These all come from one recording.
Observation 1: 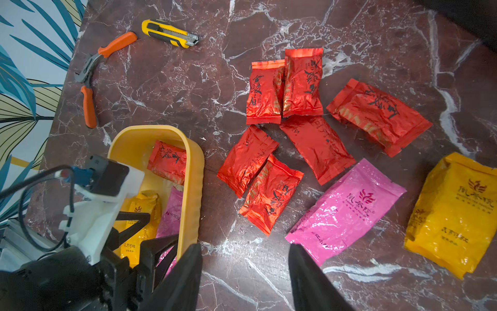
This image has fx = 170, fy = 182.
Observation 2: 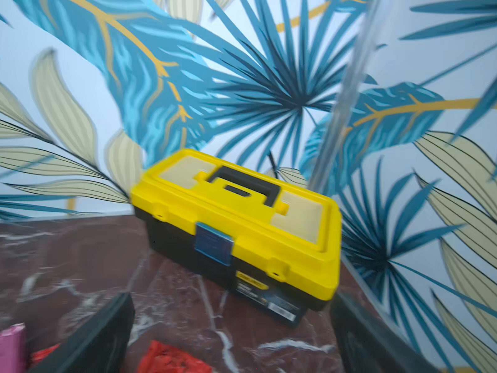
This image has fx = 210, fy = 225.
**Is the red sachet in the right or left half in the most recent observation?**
left

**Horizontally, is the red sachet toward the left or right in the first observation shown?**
right

